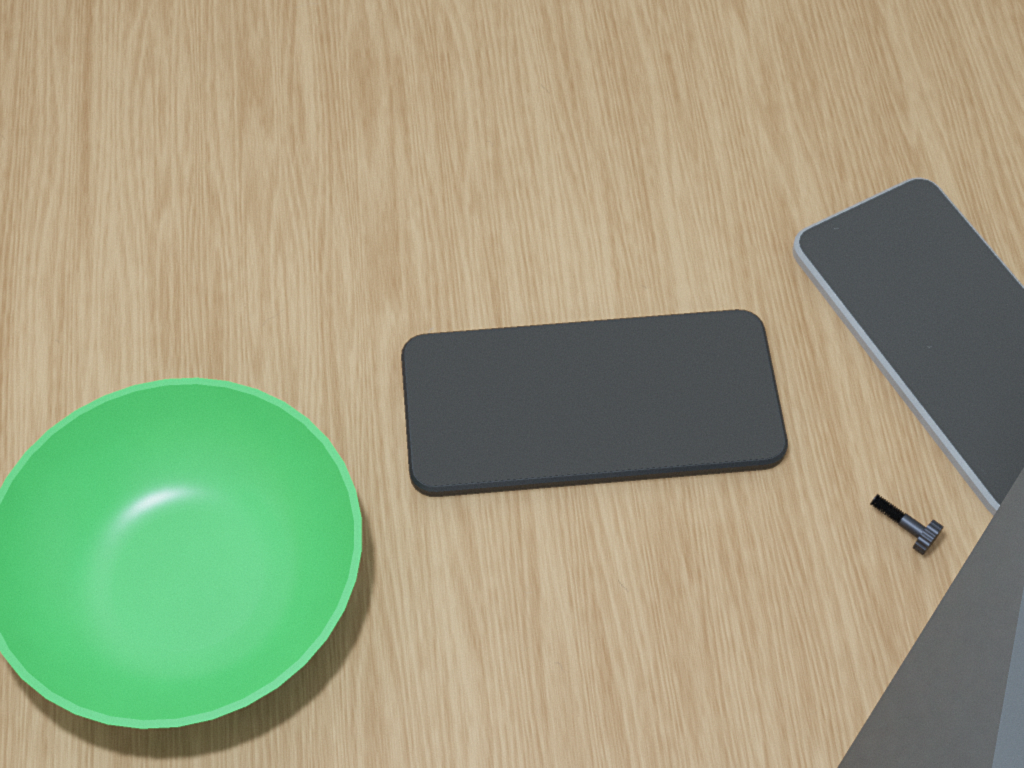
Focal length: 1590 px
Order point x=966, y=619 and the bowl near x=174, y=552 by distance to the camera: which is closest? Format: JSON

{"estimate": "point x=966, y=619"}

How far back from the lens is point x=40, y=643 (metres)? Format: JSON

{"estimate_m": 0.596}

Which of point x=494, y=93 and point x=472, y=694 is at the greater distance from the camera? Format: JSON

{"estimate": "point x=494, y=93"}

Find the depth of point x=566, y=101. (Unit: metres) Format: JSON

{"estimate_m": 0.757}

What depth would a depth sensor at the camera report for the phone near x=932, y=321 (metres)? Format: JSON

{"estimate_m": 0.686}

